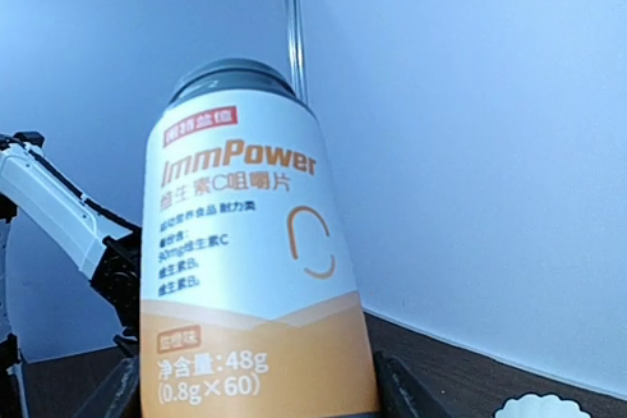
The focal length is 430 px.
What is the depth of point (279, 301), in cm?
7.6
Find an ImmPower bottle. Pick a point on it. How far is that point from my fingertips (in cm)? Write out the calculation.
Where the fingertips would meet: at (260, 381), depth ~ 9.2 cm
ImmPower bottle: at (257, 357), depth ~ 6.9 cm
Forward = object depth - fingertip depth = 6.9 - 9.2 = -2.3 cm
Right of the fingertips ~ -0.1 cm
Down from the fingertips ~ -1.9 cm
Straight-line distance = sqrt(forward**2 + right**2 + down**2) = sqrt((-2.3)**2 + (-0.1)**2 + (-1.9)**2) = 3.0 cm
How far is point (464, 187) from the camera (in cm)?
70.8
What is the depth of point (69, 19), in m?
0.784
